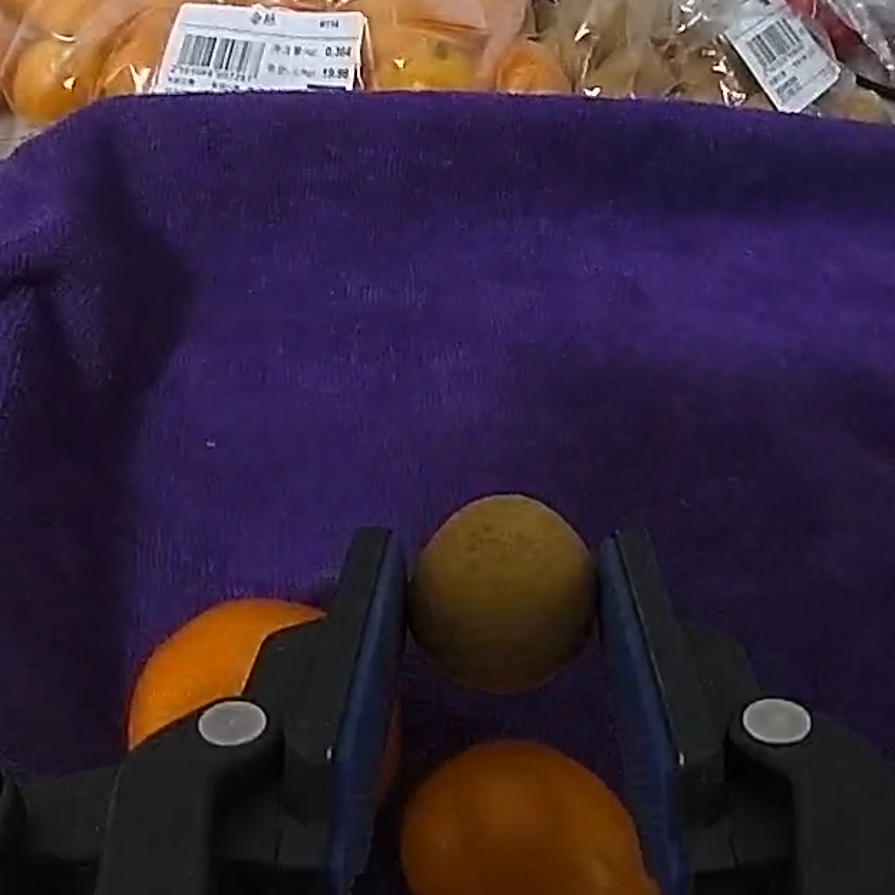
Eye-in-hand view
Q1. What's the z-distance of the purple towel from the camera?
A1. About 203 millimeters from the camera.

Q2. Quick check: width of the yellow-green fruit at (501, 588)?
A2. I'd estimate 26 millimeters.

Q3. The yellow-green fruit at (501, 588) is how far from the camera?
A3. 112 millimeters from the camera.

